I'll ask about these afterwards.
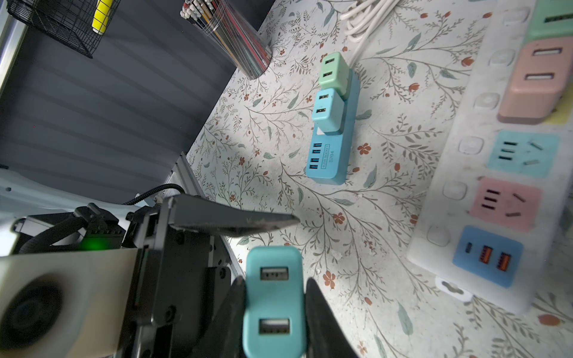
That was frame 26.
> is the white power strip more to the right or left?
right
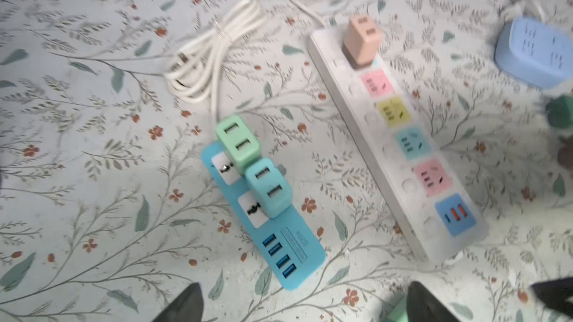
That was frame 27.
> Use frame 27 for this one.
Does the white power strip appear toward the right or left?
right
